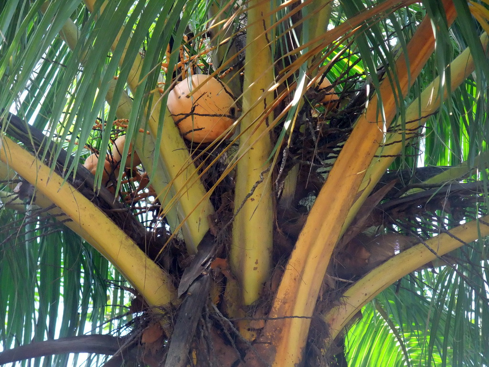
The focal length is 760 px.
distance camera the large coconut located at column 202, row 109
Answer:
2.06 m.
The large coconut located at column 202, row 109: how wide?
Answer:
0.20 m.
